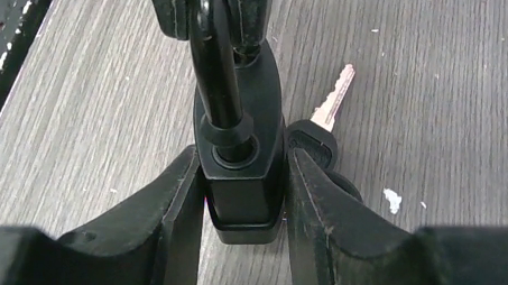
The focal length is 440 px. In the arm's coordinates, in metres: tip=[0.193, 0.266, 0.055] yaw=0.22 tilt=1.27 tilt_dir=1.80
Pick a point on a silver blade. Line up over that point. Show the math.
Silver blade: at (323, 116)
Where the gripper would land: (245, 156)
Gap right in the image ≈ 0.034 m
Gap up in the image ≈ 0.031 m
Image right, in the arm's axes = (cos(yaw), sin(yaw)) = (cos(0.22), sin(0.22)) = (0.976, 0.218)
Image up, in the arm's axes = (-sin(yaw), cos(yaw)) = (-0.218, 0.976)
Move = gap right × image right + gap up × image up = 0.034 × (0.976, 0.218) + 0.031 × (-0.218, 0.976) = (0.026, 0.038) m
Target = tip + move = (0.193, 0.266) + (0.026, 0.038) = (0.219, 0.304) m
Length of the move = √(0.026² + 0.038²) = 0.046 m
Lined up to begin with (within 0.02 m)? 0.046 ≥ 0.02, so no
